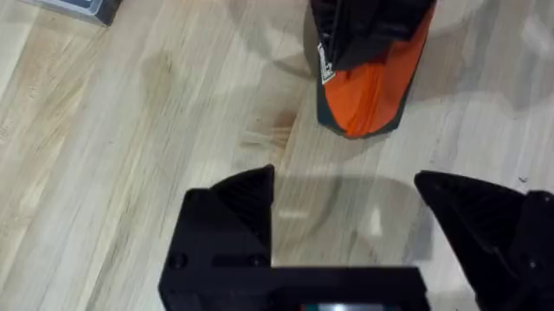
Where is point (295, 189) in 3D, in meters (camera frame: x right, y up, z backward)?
(0.021, -0.030, -0.310)

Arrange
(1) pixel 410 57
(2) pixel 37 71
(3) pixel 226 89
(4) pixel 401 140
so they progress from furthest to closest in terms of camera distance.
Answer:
1. (2) pixel 37 71
2. (3) pixel 226 89
3. (4) pixel 401 140
4. (1) pixel 410 57

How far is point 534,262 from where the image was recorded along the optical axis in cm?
12.1

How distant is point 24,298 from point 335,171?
33.8 centimetres

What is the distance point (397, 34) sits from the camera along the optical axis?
0.575 feet

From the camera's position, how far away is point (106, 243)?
0.319m

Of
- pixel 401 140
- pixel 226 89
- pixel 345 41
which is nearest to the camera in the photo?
pixel 345 41

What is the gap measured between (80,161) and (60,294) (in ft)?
0.440

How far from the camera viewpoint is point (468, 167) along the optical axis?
0.300 meters

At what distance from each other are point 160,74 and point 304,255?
0.241 metres

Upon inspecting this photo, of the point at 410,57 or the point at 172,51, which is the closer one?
the point at 410,57

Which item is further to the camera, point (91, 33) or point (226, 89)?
point (91, 33)

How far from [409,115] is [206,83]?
210 millimetres

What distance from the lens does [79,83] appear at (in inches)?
13.69

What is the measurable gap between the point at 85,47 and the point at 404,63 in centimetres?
33.7

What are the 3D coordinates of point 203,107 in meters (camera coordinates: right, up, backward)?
(-0.074, 0.054, -0.331)

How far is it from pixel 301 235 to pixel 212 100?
16.5 centimetres

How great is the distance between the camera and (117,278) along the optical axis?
31.3 centimetres

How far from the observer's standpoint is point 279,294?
9.8 centimetres

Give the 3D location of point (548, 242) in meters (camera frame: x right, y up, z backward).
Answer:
(0.112, -0.034, -0.129)

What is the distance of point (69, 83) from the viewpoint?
0.349m

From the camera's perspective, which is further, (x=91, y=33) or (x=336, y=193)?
(x=91, y=33)

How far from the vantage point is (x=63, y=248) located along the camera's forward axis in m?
0.322
